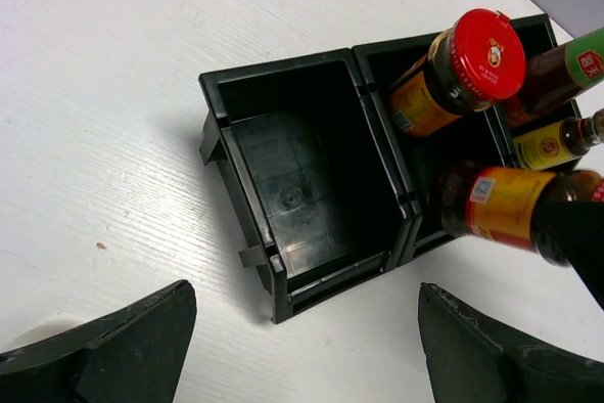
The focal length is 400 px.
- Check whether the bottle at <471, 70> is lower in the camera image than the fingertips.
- No.
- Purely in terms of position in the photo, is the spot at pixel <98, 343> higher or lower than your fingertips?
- Lower.
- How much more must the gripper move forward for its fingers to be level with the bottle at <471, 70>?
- 18.1cm.
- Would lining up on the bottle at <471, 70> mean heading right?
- Yes.
